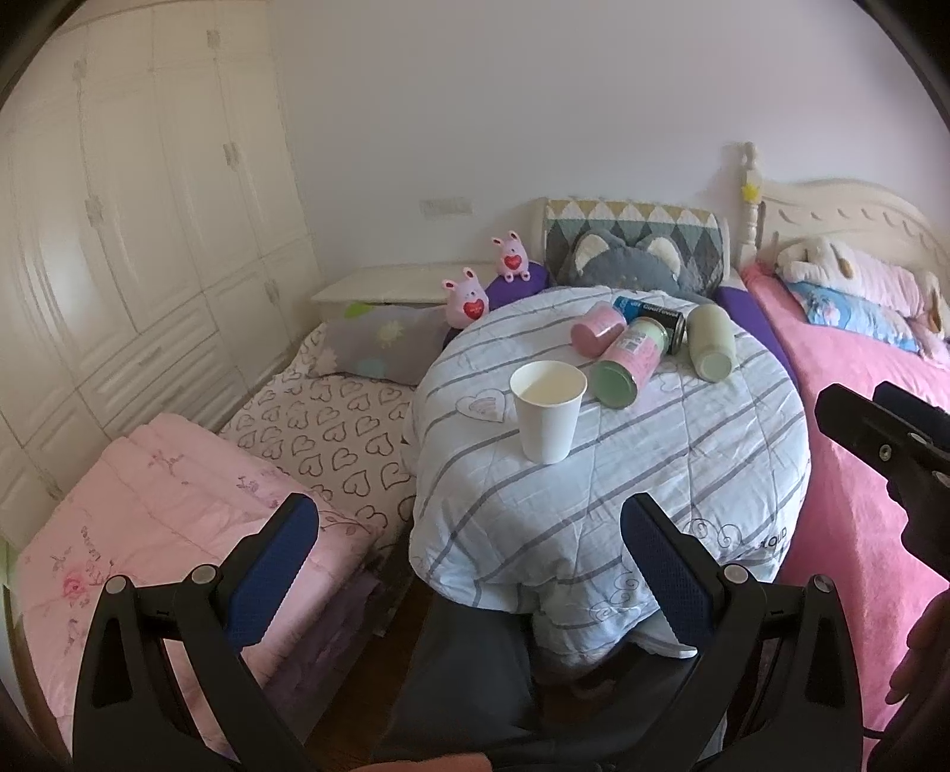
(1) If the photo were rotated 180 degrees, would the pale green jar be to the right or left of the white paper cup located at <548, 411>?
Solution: left
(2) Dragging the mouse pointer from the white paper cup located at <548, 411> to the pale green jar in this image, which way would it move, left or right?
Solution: right
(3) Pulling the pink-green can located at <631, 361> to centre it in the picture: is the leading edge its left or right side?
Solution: left
